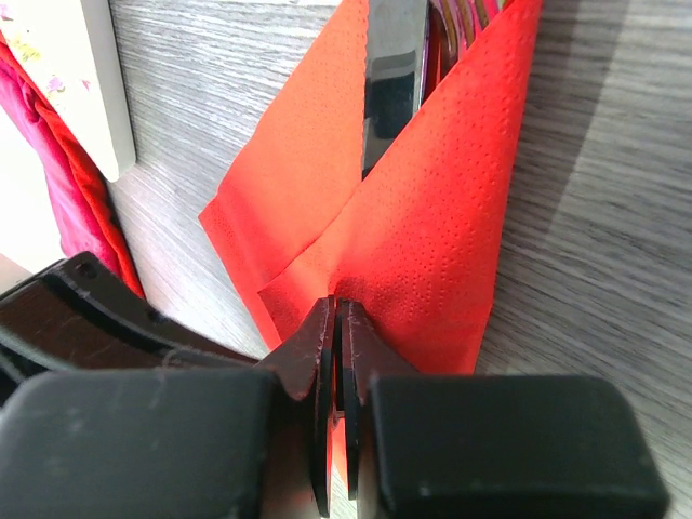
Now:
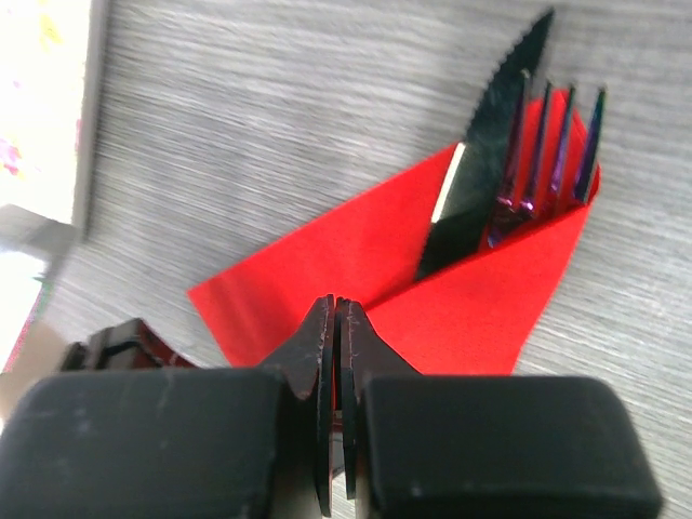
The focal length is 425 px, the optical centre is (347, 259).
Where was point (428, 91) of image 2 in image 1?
out of view
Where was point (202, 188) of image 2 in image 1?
[187, 88]
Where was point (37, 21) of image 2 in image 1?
out of view
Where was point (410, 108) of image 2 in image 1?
out of view
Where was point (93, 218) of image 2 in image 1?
[137, 137]
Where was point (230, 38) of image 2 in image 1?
out of view
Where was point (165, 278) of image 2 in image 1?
[188, 196]
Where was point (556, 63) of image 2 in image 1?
out of view
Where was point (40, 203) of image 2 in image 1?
[105, 126]
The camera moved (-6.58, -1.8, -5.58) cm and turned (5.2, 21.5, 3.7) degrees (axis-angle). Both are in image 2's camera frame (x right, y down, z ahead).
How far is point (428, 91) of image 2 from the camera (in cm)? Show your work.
In image 1: out of view, so can't triangulate
Depth by eye ≈ 14.2 cm
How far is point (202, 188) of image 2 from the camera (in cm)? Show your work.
In image 1: (187, 88)
Lens distortion: small
Corrected for the turn = (187, 88) rotated by (-5.2, -21.5, -3.7) degrees = (-40, 113)
Disparity in x = -40 − 202 = -242 px
Pixels from centre = -40 − 347 = -387 px
Depth = (focal length × move right − pixels from centre × move ahead) ÷ disparity = (425 × (-6.58) − (-387) × (-5.58)) ÷ (-242) = (-2796.5 − 2159.46) ÷ (-242) = -4955.96 ÷ (-242) = 20.5 cm
